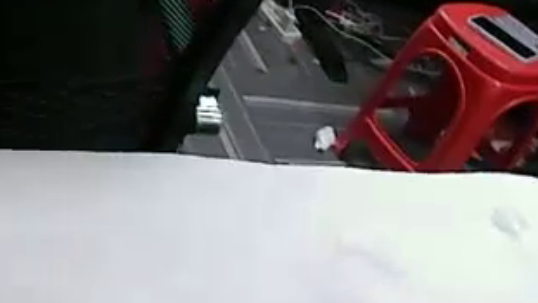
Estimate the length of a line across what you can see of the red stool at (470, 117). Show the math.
Physical size ≈ 37.4 cm
Edge pixels: (392, 61), (523, 155)
Size in pixels = √((523 − 392)² + (155 − 61)²) = 161 px
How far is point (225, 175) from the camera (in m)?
0.556
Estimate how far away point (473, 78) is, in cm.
165.2
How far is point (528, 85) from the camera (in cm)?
164.9
